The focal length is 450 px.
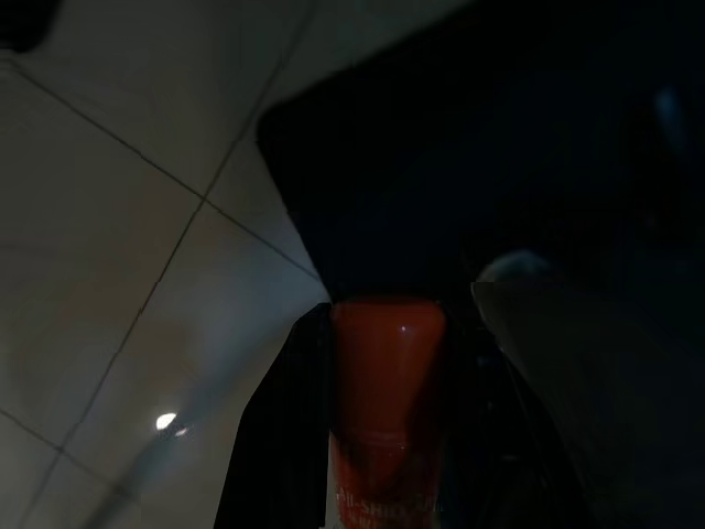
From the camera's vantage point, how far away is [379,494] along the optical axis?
0.305 ft

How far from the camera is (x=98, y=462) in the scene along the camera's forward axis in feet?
2.754

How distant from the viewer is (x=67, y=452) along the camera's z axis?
84.2cm

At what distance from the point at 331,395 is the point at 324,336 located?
0.012 metres

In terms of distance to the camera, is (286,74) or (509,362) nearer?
(509,362)

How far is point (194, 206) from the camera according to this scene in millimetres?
702

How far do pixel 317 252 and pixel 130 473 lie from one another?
1.896ft

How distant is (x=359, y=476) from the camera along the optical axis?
0.306 feet

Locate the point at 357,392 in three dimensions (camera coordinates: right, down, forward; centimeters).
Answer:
(0.0, 2.6, 9.2)

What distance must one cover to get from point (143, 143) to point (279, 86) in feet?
0.774

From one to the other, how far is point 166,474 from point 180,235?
0.458m

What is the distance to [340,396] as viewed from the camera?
0.094 m

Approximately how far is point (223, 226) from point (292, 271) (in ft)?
0.424

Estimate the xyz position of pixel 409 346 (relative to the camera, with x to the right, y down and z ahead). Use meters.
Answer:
(0.010, 0.017, 0.089)

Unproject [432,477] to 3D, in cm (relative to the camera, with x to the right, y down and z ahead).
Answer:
(1.6, 4.6, 9.7)

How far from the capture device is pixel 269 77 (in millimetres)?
640

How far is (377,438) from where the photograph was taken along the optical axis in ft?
0.299

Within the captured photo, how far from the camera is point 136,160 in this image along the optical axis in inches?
27.75

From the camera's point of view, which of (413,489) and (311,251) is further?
(311,251)

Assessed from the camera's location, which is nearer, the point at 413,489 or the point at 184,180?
the point at 413,489

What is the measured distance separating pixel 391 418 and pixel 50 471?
3.312ft
